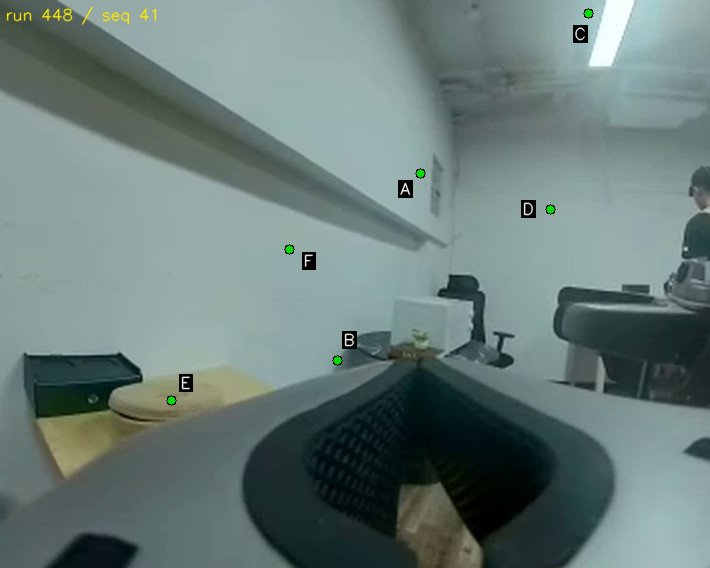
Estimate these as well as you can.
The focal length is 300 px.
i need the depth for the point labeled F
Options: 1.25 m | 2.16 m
1.25 m

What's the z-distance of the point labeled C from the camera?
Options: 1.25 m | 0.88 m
1.25 m

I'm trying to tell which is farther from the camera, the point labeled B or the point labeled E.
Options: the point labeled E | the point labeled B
the point labeled B

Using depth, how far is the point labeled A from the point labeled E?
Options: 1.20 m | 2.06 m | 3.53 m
2.06 m

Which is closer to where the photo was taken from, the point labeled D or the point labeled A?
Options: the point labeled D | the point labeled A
the point labeled A

